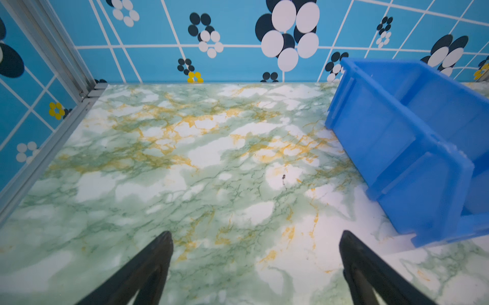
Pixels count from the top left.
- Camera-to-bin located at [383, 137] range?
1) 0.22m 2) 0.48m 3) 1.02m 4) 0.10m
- 1) 0.22m
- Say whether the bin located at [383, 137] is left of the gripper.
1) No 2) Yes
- 1) No
